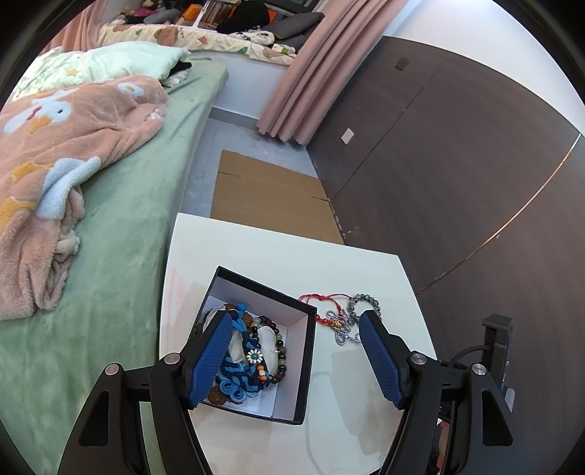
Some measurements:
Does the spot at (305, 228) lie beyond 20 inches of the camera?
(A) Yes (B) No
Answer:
A
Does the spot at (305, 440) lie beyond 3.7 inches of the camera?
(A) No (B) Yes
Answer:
B
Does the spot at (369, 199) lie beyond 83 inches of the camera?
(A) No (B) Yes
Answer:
A
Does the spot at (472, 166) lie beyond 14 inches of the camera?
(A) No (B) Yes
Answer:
B
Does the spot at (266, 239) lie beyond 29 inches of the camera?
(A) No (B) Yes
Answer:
A
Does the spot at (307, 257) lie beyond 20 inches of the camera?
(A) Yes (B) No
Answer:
B
